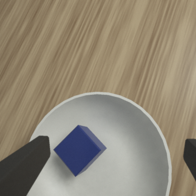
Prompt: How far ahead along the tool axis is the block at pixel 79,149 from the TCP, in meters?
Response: Around 0.055 meters to go.

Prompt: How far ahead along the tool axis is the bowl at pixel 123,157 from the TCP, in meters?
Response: Around 0.081 meters to go.

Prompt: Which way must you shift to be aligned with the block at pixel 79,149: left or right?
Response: From what I can see, left.

